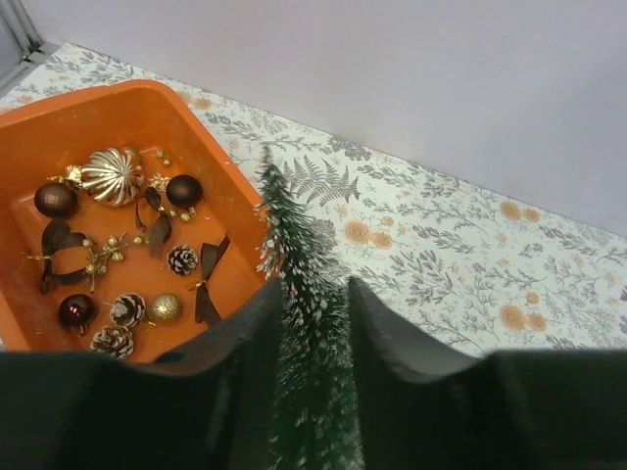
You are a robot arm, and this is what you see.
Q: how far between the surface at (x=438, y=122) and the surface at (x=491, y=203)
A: 0.180 m
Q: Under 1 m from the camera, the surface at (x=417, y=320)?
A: yep
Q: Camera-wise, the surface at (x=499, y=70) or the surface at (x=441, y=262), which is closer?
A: the surface at (x=499, y=70)
